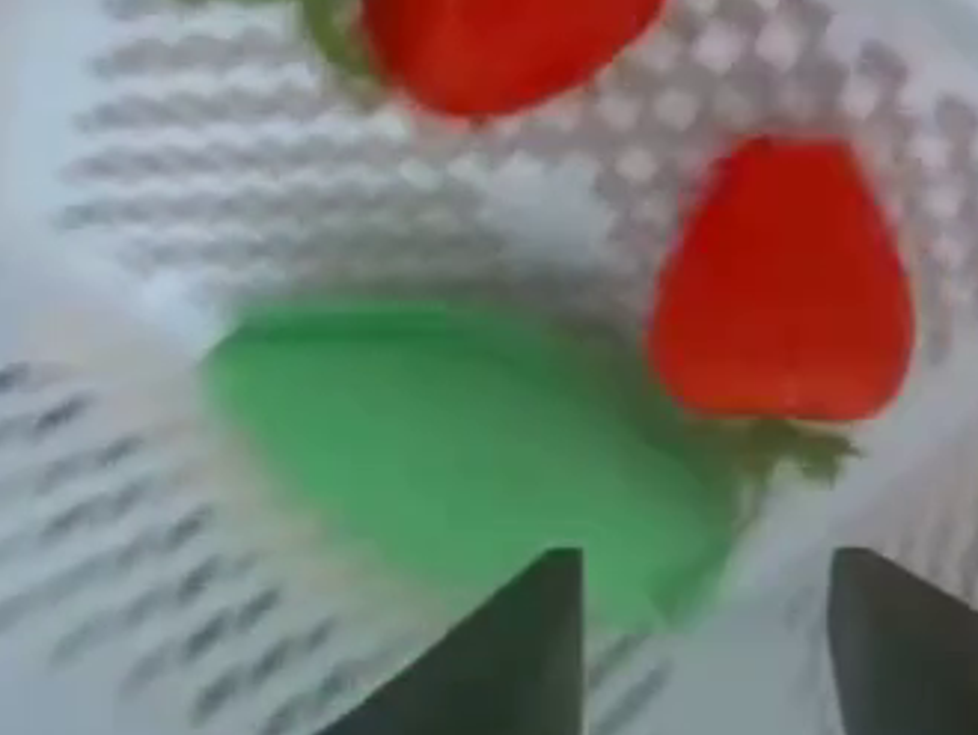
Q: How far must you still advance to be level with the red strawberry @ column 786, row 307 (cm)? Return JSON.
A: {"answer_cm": 3.7}
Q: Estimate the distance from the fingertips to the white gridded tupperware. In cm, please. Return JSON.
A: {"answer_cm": 14.1}
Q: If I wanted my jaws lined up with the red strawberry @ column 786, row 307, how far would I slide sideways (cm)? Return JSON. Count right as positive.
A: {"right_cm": 1.2}
